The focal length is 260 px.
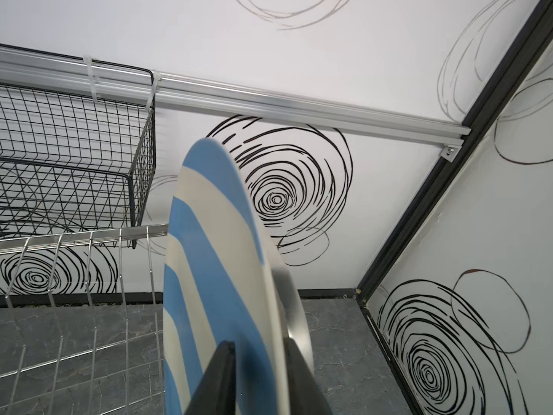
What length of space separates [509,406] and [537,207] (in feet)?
0.938

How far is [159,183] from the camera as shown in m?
0.424

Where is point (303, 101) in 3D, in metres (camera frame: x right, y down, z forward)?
(0.039, -0.147, 0.381)

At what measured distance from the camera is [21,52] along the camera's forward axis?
10.11 inches

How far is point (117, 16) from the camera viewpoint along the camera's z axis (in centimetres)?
28.3

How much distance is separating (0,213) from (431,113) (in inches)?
29.77

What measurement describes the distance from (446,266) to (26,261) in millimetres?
818

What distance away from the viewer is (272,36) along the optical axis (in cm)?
33.5

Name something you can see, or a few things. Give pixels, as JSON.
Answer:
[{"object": "upright striped plate", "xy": [214, 255]}]

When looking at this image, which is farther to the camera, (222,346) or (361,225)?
(361,225)

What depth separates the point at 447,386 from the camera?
1.681 feet

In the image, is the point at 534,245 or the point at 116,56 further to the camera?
the point at 534,245

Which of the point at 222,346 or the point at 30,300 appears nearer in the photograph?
the point at 222,346

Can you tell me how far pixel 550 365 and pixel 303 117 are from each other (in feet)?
1.542

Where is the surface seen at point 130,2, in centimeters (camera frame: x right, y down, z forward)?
(-16.9, -22.3, 27.9)

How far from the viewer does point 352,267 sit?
0.673 metres

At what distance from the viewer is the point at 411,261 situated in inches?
23.89

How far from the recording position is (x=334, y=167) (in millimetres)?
487
